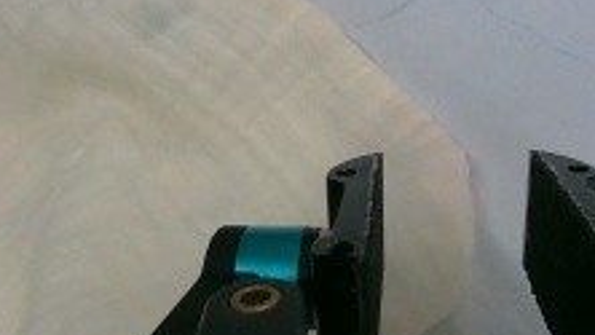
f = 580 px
Question: Roughly how much farther back than the point at <266, 229> is the point at <202, 148>, in centimetres? Round it. Leave out the unit.
Answer: 8

Question: Estimate depth: the point at <414, 167>. Answer in centimetres. Round it. Leave out the unit.
Answer: 14

Question: So how far is the point at <261, 14> from the point at <414, 167>, in centimetres? Round it. Leave out the unit.
Answer: 7

Question: What distance is the point at <237, 143> from the camera at, in centimetres? Round it. Leave out the unit.
Answer: 16

